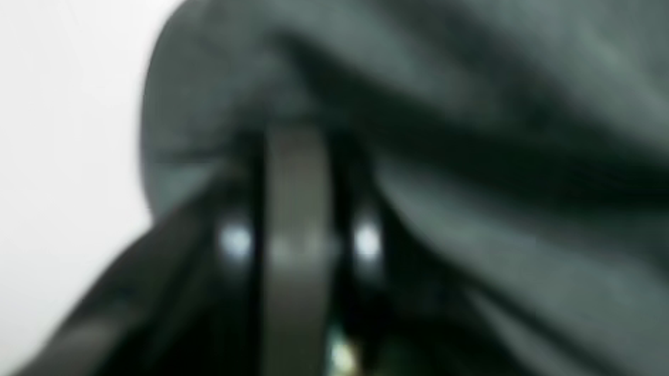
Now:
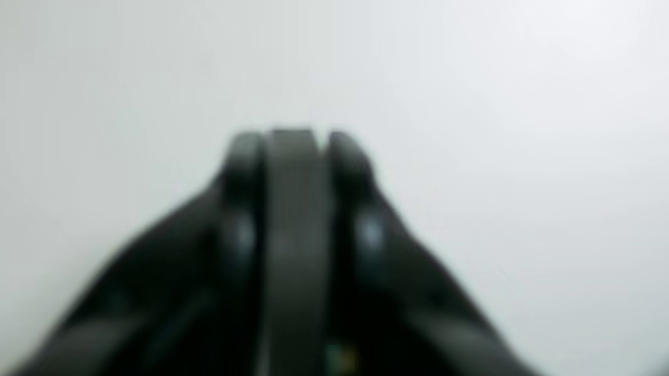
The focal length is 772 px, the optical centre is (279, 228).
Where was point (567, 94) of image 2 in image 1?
out of view
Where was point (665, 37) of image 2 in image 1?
out of view
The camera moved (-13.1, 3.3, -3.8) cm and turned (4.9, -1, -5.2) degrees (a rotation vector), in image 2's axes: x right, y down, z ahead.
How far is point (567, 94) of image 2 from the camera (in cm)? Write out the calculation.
Match in image 1: out of view, so can't triangulate
Depth ≈ 16.1 cm
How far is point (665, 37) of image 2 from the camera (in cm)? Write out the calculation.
Match in image 1: out of view, so can't triangulate
Depth ≈ 15.9 cm
